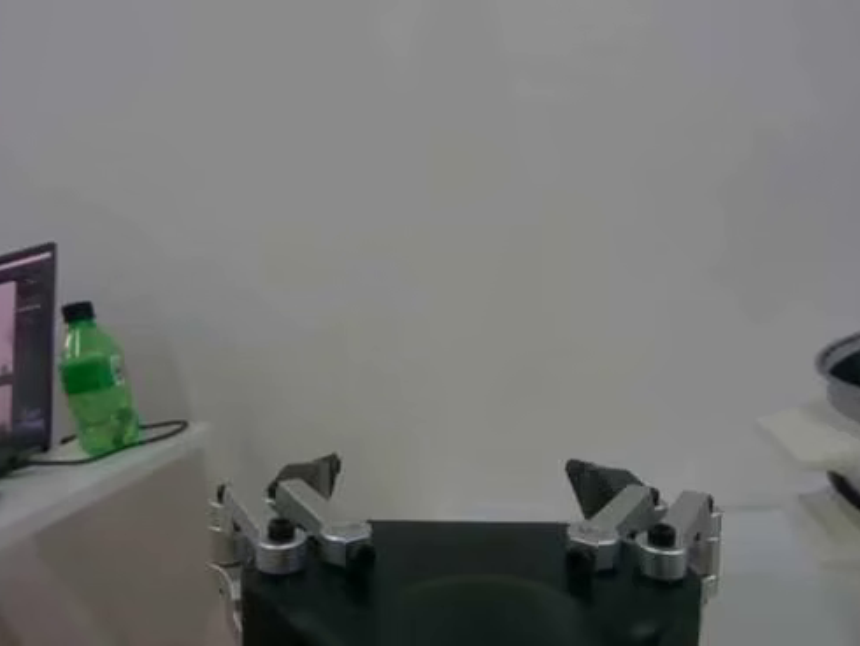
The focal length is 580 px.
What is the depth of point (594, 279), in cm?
65.1
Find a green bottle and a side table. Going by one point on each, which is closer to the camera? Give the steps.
Green bottle: pixel (95, 380), depth ≈ 61.5 cm
Side table: pixel (25, 501), depth ≈ 50.3 cm
Depths: 50.3 < 61.5
Closer to the camera: side table
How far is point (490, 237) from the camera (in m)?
0.678
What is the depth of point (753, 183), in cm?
58.8
